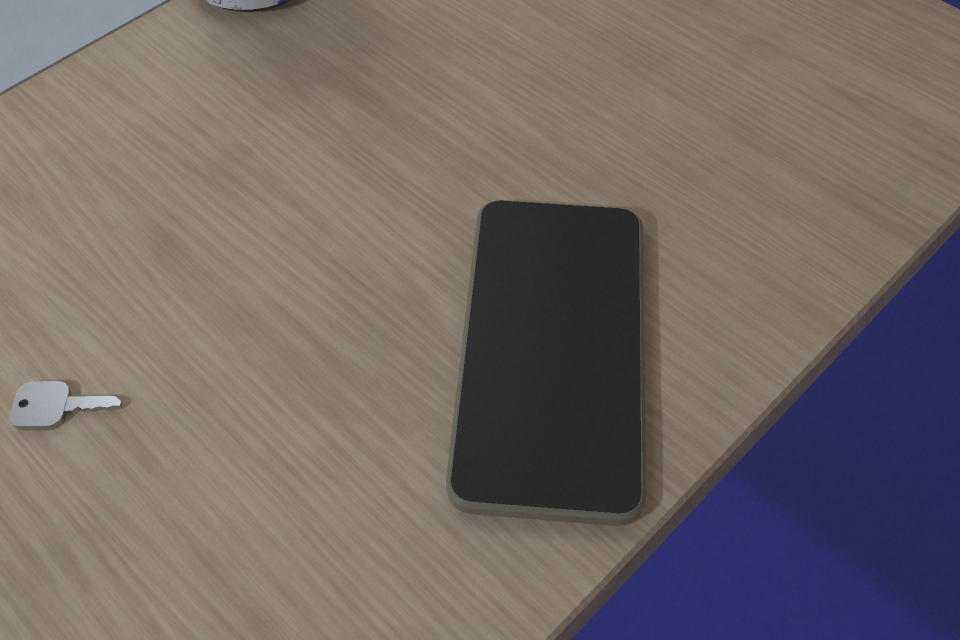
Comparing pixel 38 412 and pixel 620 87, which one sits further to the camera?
pixel 620 87

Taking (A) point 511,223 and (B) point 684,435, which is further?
(A) point 511,223

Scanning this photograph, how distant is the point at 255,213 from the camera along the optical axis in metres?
0.470

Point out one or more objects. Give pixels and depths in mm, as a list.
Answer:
- key [52,405]: 404 mm

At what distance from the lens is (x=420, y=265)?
0.452m

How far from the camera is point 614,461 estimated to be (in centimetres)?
38.5

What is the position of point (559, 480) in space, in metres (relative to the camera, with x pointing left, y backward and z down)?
(-0.030, -0.380, 0.060)

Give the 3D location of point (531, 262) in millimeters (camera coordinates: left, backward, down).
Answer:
(-23, -442, -25)

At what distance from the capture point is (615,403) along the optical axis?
0.400 meters

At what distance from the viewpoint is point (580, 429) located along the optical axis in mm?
393

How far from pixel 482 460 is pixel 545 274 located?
0.311 ft

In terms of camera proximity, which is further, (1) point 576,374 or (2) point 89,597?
(1) point 576,374

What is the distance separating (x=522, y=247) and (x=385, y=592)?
16.4 cm

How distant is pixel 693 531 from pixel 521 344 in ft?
2.714

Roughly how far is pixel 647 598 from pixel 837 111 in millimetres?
743

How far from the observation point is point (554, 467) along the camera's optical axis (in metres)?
0.383

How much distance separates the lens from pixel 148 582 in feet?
1.197

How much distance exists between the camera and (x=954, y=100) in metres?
0.517
